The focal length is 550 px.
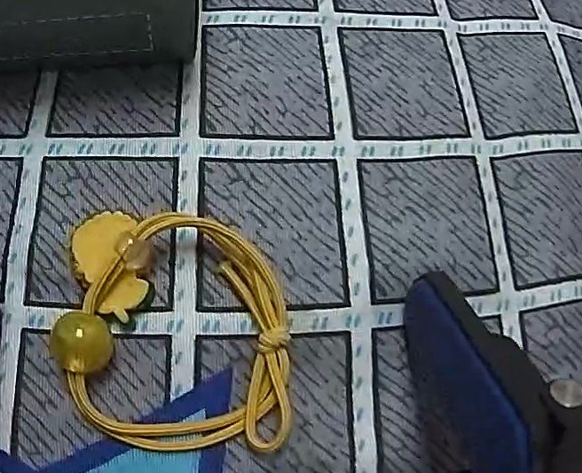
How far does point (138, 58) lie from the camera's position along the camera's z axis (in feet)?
0.44

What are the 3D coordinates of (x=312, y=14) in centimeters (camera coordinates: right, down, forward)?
(0.8, -6.4, 15.1)

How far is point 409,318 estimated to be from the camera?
119 mm

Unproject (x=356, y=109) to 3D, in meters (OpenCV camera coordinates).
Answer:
(0.018, -0.033, 0.142)

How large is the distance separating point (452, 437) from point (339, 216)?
0.198 ft

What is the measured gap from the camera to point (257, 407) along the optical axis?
112mm

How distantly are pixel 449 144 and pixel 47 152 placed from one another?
0.345 ft

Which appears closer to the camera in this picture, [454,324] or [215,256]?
[454,324]

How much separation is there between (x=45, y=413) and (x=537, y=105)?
15.6 cm

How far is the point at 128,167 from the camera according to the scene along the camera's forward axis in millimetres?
127

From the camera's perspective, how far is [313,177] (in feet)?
0.44

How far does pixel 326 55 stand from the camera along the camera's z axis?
0.15 metres

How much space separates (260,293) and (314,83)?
60 mm

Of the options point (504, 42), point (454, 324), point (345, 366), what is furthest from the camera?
point (504, 42)

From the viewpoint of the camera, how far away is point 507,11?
0.16 m

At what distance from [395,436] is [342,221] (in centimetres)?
5.2

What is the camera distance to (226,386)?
0.377 ft

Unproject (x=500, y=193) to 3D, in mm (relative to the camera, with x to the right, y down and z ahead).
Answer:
(57, -10, 141)

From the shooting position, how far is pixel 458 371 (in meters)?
0.10

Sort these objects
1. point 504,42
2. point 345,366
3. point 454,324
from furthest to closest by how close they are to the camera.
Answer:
point 504,42, point 345,366, point 454,324

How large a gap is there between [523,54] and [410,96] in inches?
1.86

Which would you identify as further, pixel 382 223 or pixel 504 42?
pixel 504 42

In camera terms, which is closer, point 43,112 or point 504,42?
point 43,112
